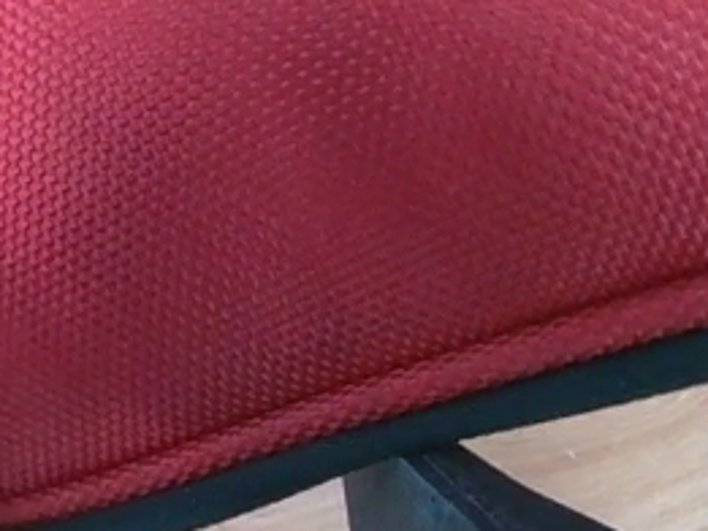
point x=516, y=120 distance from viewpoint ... 12 cm
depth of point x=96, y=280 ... 13 cm
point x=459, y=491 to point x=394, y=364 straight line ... 2 cm
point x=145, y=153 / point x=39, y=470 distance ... 4 cm
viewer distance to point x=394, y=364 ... 13 cm
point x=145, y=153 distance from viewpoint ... 12 cm
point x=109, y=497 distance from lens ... 13 cm
